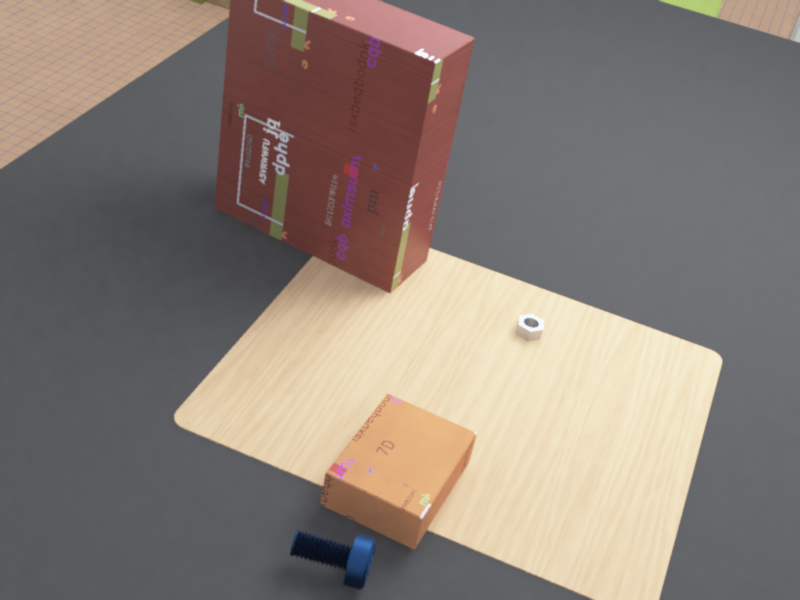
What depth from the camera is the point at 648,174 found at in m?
1.117

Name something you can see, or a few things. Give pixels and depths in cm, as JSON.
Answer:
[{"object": "nut", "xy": [529, 327], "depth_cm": 87.0}]

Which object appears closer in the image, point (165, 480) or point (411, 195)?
point (165, 480)

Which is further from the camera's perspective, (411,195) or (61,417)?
(411,195)

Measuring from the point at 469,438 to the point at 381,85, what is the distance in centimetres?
25.7

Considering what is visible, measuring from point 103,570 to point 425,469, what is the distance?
19.9cm

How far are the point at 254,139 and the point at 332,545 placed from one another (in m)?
0.360

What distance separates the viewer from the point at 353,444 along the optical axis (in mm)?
713

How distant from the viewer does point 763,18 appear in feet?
12.510

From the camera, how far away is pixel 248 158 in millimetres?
901

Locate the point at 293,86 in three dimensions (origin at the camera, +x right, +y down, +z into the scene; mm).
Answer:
(-79, -158, 845)

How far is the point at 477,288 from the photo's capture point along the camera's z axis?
917 mm

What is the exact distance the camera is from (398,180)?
836 mm

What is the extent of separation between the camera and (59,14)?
2.995 metres

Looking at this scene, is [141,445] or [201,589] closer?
[201,589]

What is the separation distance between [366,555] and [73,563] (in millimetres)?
165

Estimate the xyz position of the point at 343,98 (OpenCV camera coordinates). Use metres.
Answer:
(-0.041, -0.146, 0.826)

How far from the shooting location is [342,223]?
2.896 feet
